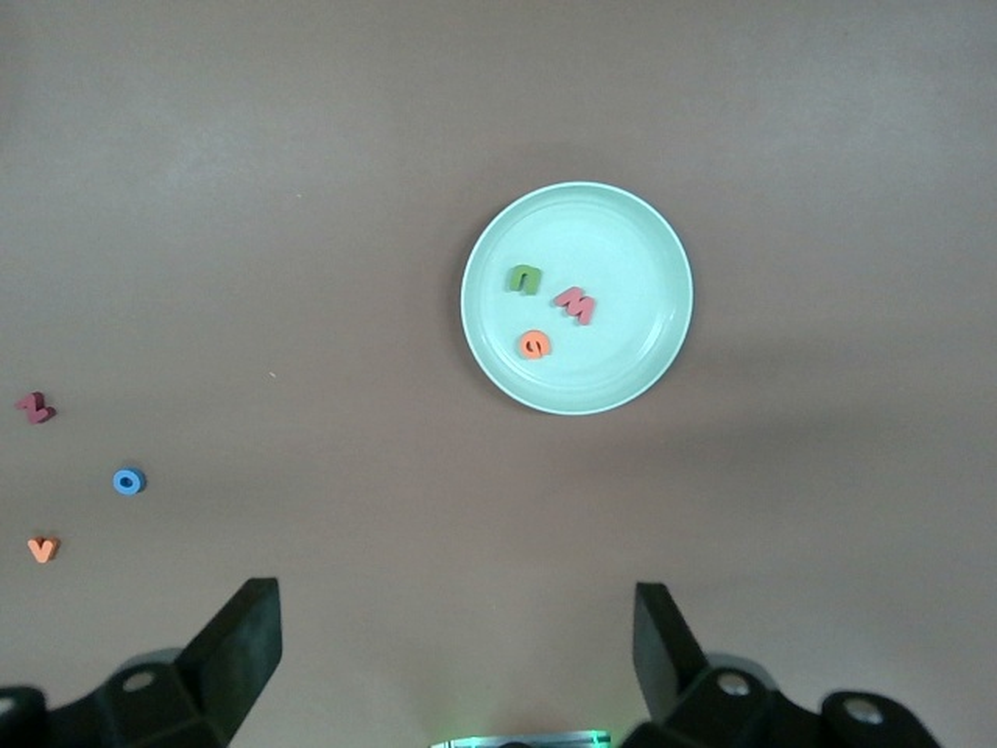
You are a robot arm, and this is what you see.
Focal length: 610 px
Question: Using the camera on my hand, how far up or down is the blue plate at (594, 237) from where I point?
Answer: 137 mm up

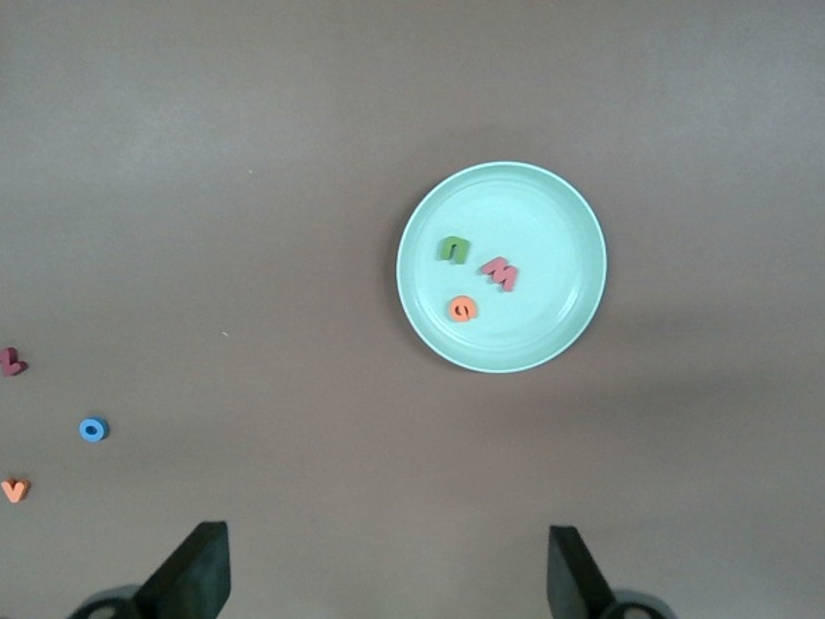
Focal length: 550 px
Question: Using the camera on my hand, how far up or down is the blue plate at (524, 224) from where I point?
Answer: 128 mm up

